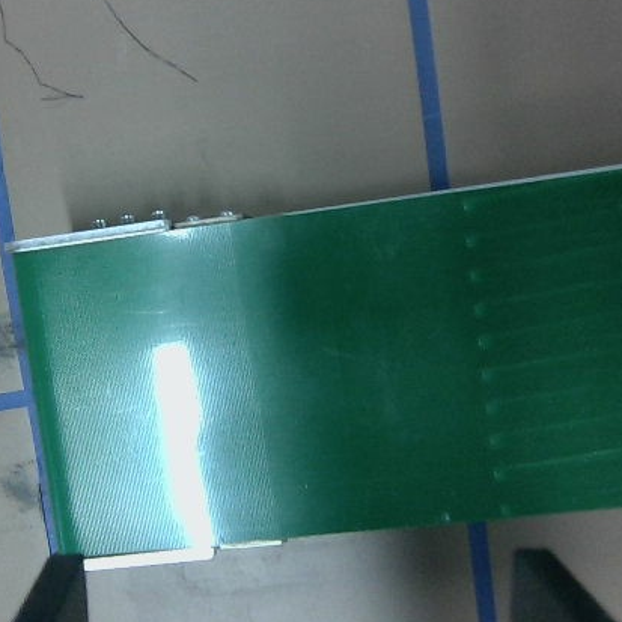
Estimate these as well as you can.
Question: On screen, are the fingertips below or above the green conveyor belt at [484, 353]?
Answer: Below.

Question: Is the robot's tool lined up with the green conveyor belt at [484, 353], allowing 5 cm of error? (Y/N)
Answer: N.

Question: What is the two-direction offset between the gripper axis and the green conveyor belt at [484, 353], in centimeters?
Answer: Right by 9.6 cm / up by 2.6 cm.

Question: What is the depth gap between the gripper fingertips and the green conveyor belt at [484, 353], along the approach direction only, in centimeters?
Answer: About 15.2 cm.

